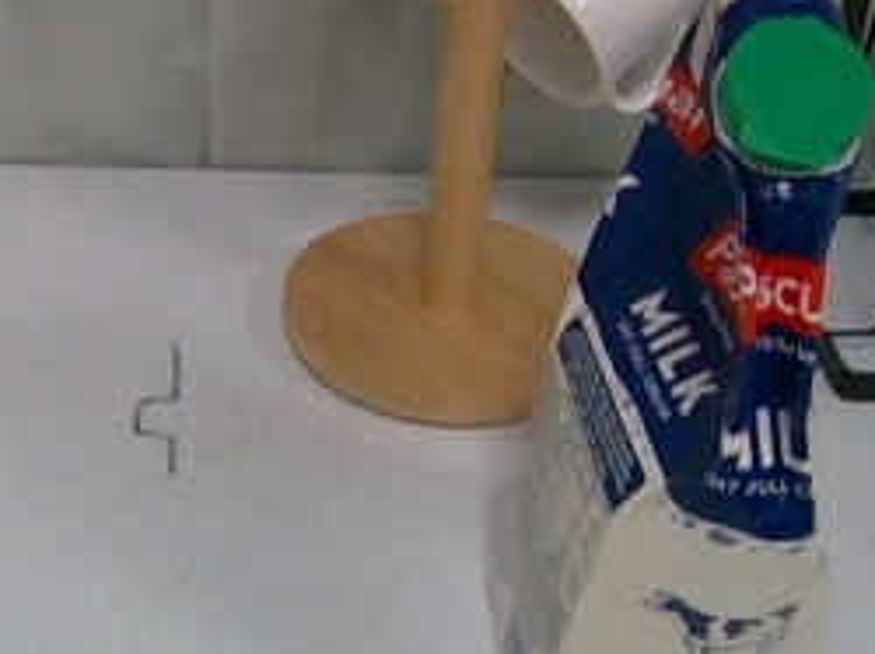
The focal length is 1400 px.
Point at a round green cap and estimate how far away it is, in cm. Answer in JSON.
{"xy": [792, 78], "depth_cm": 28.2}
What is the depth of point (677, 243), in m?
0.35
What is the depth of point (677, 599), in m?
0.32
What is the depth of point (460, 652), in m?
0.41
